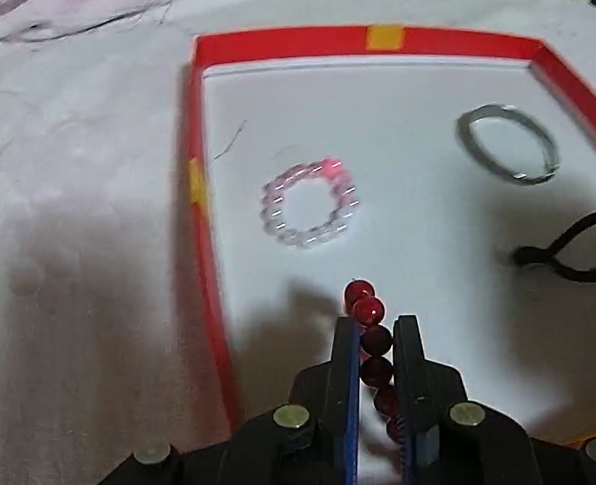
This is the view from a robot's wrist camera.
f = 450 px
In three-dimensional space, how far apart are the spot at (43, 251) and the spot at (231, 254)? About 0.095 m
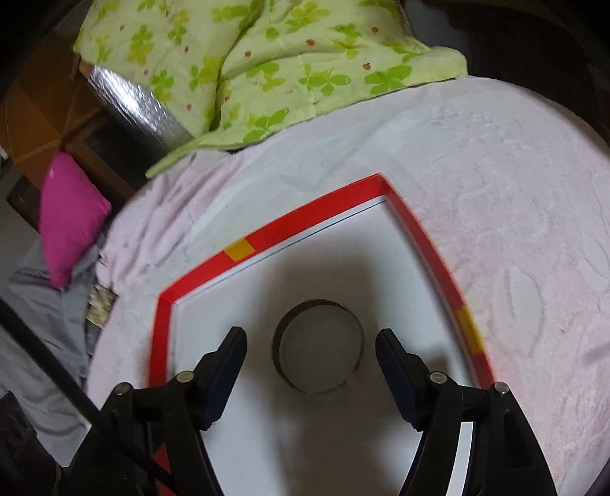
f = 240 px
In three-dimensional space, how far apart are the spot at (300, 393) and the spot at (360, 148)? About 0.257 m
